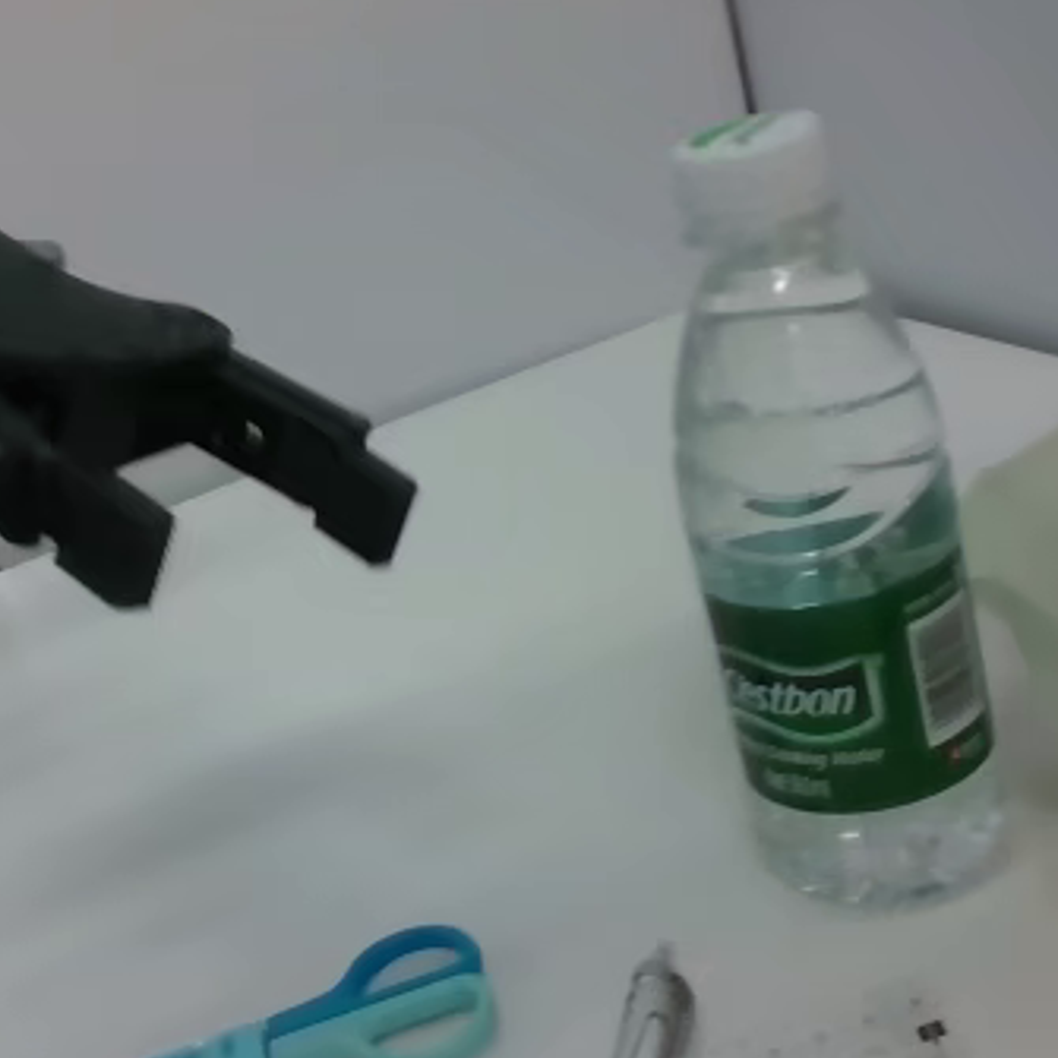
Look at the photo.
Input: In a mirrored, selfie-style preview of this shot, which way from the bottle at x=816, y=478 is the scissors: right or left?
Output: Right
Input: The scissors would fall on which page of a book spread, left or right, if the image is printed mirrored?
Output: Right
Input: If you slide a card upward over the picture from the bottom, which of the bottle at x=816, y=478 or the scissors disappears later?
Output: The bottle
